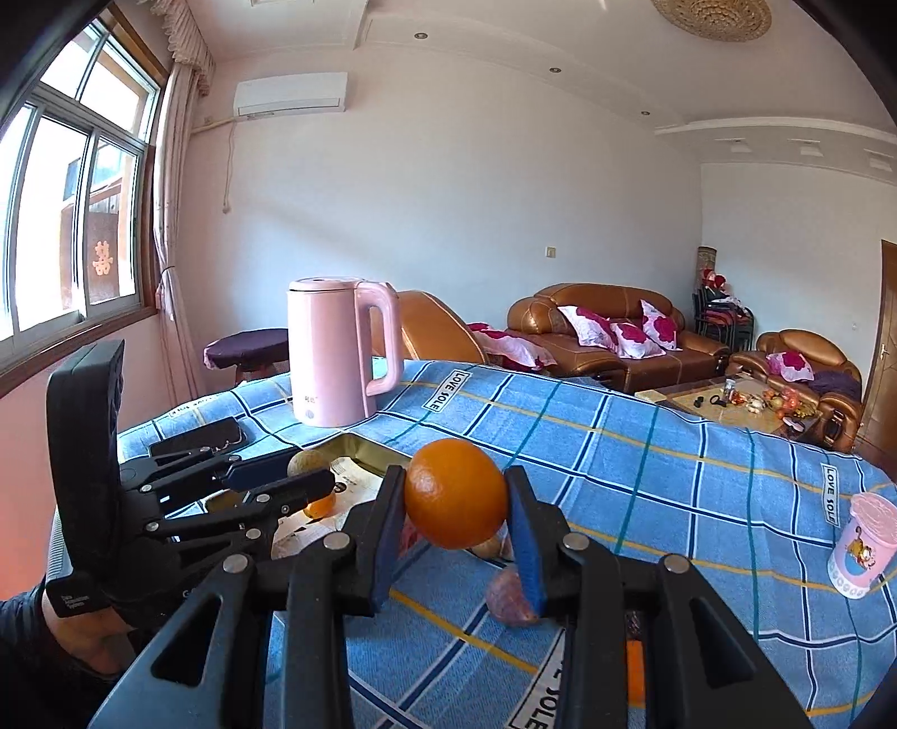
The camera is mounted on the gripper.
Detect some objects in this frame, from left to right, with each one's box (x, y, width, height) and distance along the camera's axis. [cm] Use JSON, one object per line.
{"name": "metal tray", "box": [204, 433, 207, 79], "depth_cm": 38.8}
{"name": "pink electric kettle", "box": [288, 278, 116, 149], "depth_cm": 48.5}
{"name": "brown leather sofa", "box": [371, 290, 118, 73], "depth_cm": 130.6}
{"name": "pink and white pillow", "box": [468, 322, 89, 49], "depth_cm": 156.6}
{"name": "brown leather sofa", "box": [507, 283, 222, 110], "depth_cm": 246.5}
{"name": "pink and white pillow", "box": [558, 306, 59, 47], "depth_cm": 223.7}
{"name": "pink and white pillow", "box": [611, 322, 54, 37], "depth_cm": 231.5}
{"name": "pink and white pillow", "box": [641, 300, 38, 50], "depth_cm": 264.6}

